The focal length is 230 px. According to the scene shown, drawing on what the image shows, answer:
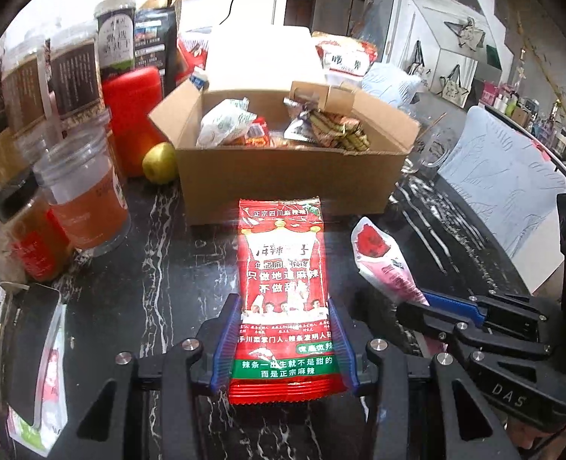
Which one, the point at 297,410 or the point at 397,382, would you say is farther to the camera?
the point at 297,410

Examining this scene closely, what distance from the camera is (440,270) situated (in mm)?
221

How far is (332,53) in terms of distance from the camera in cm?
43.1

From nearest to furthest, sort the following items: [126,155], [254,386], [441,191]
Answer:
[254,386], [126,155], [441,191]

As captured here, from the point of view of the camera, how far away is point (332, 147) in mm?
302

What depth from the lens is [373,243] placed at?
0.518 ft

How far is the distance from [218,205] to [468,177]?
756 mm

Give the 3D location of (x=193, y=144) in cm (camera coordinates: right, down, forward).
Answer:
(-10.9, -10.6, 25.7)

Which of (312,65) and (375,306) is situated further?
(312,65)

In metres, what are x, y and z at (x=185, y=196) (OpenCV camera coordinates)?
(-0.090, -0.032, 0.202)

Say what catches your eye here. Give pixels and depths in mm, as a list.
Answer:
- green apple (160, 162): 242 mm
- red container (132, 112): 217 mm
- red spicy-strip packet (283, 271): 128 mm

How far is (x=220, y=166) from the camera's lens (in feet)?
0.606

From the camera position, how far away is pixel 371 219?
0.879 feet

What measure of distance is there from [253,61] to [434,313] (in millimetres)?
469

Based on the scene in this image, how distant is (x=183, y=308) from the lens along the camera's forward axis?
0.542ft

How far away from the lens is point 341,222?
257mm

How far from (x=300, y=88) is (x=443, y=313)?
12.77 inches

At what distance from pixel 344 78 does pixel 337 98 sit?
302 mm
